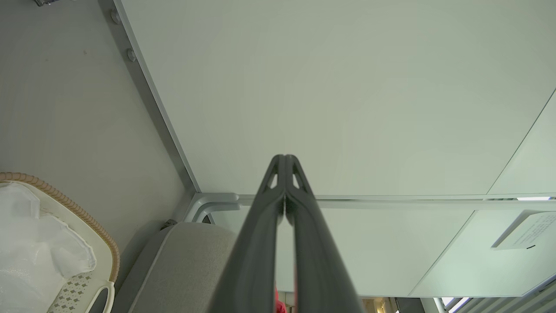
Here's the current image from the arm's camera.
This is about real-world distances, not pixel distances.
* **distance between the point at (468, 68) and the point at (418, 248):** 0.785 meters
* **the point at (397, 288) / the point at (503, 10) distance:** 1.307 meters
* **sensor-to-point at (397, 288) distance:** 1.178 meters
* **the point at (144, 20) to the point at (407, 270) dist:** 1.481 meters
